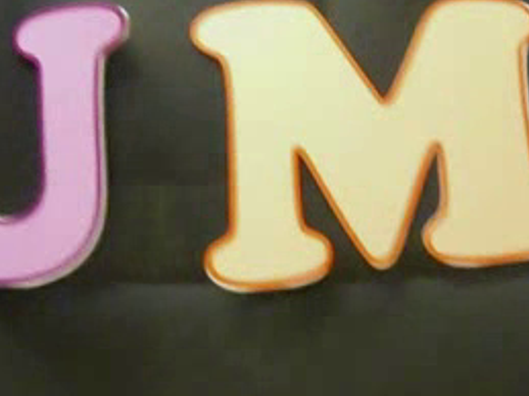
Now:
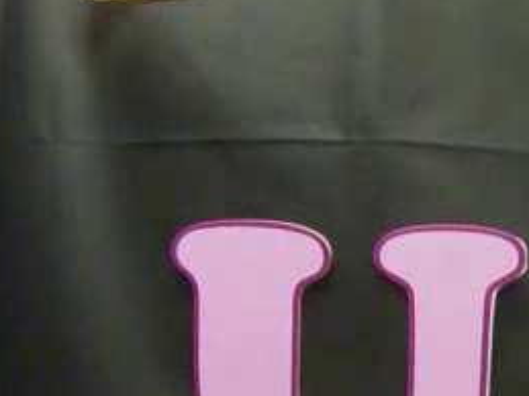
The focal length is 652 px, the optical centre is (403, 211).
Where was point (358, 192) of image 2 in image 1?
out of view
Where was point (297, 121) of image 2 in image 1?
out of view
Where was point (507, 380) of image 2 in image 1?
[124, 145]
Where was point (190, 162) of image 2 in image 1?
out of view
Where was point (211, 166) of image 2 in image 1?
out of view
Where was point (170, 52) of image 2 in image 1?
out of view
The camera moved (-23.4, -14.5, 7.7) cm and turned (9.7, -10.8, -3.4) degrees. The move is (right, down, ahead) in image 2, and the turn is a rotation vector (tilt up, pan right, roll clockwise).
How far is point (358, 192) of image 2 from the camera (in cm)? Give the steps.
In image 1: out of view, so can't triangulate
Estimated depth ≈ 56.3 cm
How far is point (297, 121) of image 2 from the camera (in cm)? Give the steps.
In image 1: out of view, so can't triangulate
Estimated depth ≈ 57.6 cm
